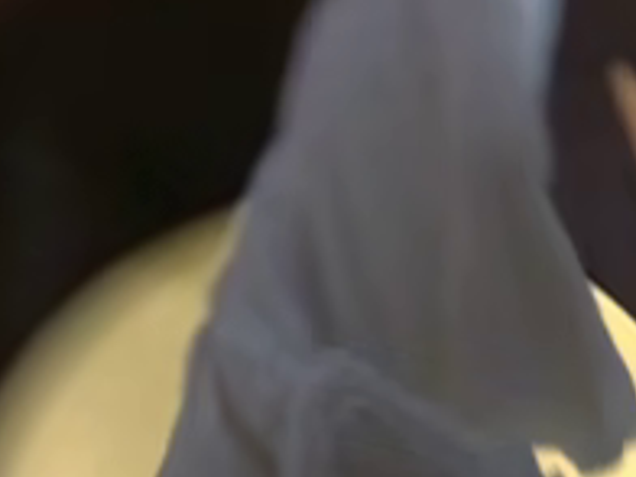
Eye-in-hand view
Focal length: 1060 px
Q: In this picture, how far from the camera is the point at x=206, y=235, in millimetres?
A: 253
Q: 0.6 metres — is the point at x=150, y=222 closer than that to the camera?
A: yes
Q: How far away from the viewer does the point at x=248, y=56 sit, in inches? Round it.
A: 11
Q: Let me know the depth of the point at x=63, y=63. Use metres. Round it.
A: 0.26
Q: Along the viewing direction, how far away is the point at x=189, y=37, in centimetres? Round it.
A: 27
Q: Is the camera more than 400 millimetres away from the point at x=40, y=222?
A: no
